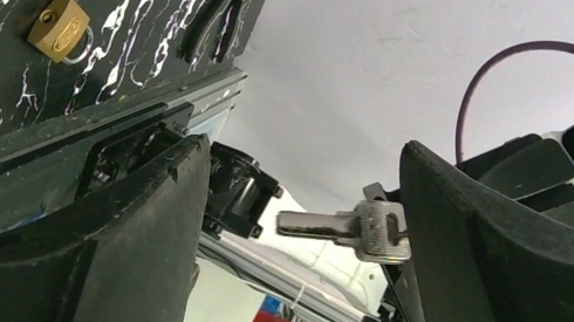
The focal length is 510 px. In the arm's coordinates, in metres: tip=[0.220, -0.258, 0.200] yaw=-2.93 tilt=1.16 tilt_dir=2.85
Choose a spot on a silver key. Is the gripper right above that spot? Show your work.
Silver key: pixel (349, 228)
Where the gripper would land: left of the image
Gap right in the image ≈ -0.014 m, after correcting for the viewing angle (in raw pixels, the point is right of the landing spot)
Gap up in the image ≈ -0.013 m
Image right, in the arm's axes = (cos(yaw), sin(yaw)) = (cos(-2.93), sin(-2.93)) = (-0.978, -0.210)
Image up, in the arm's axes = (-sin(yaw), cos(yaw)) = (0.210, -0.978)
Move = gap right × image right + gap up × image up = -0.014 × (-0.978, -0.210) + (-0.013) × (0.210, -0.978) = (0.011, 0.016) m
Goal = tip + move = (0.220, -0.258) + (0.011, 0.016) = (0.231, -0.242) m
Distance to move = √(0.011² + 0.016²) = 0.019 m
Lined up (within 0.02 m)? 0.019 < 0.02, so yes
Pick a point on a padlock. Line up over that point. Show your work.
Padlock: pixel (60, 27)
Where the gripper would land: left of the image
Gap right in the image ≈ 0.014 m
Gap up in the image ≈ -0.145 m
Image right, in the arm's axes = (cos(yaw), sin(yaw)) = (cos(-2.93), sin(-2.93)) = (-0.978, -0.210)
Image up, in the arm's axes = (-sin(yaw), cos(yaw)) = (0.210, -0.978)
Move = gap right × image right + gap up × image up = 0.014 × (-0.978, -0.210) + (-0.145) × (0.210, -0.978) = (-0.044, 0.139) m
Goal = tip + move = (0.220, -0.258) + (-0.044, 0.139) = (0.176, -0.119) m
Distance to move = √((-0.044)² + 0.139²) = 0.146 m
Already lined up (within 0.02 m)? 0.146 ≥ 0.02, so no
